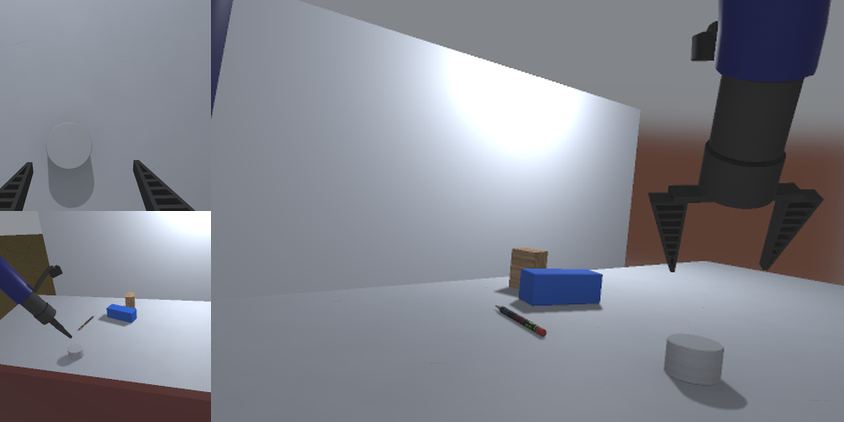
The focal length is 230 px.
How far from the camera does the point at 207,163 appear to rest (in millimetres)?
320

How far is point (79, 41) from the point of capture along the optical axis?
31.5 cm

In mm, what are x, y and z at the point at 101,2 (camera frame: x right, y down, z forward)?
(-6, -148, 334)

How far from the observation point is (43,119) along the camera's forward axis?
0.936 ft

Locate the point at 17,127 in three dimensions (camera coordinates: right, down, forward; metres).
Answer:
(-0.109, 0.027, 0.277)

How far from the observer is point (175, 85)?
13.08 inches

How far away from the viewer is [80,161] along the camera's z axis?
254mm

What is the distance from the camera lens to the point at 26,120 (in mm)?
280

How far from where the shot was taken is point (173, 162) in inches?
12.22

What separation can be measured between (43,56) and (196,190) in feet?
0.861

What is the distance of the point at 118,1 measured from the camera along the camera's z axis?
1.113 ft

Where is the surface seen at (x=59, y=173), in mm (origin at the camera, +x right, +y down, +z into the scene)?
(-57, 82, 277)

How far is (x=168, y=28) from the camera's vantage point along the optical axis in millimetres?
347
